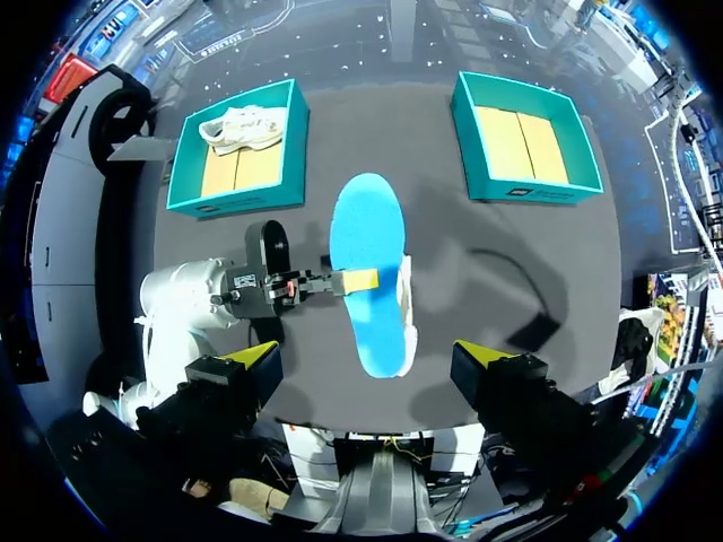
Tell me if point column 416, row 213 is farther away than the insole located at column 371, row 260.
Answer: yes
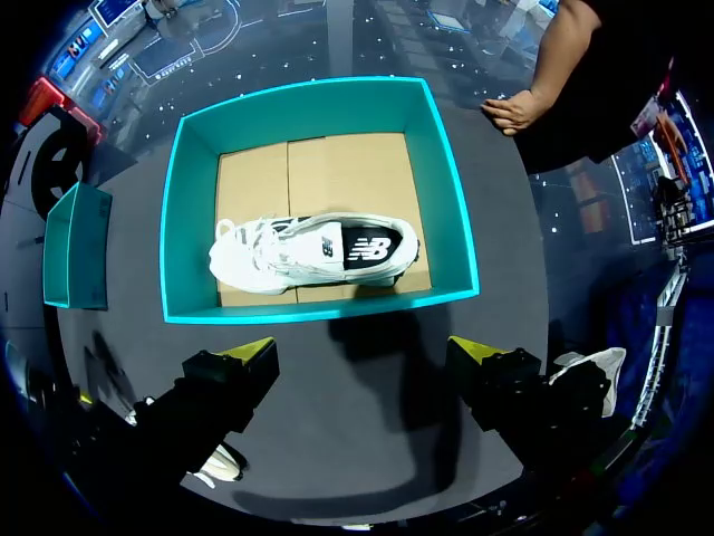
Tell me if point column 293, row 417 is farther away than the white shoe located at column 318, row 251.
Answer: yes
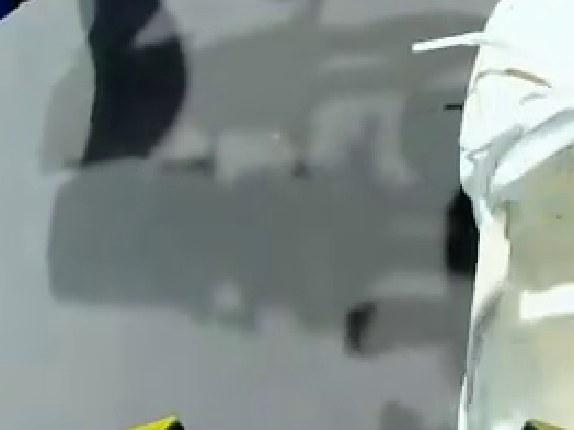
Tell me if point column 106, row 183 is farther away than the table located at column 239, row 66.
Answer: yes
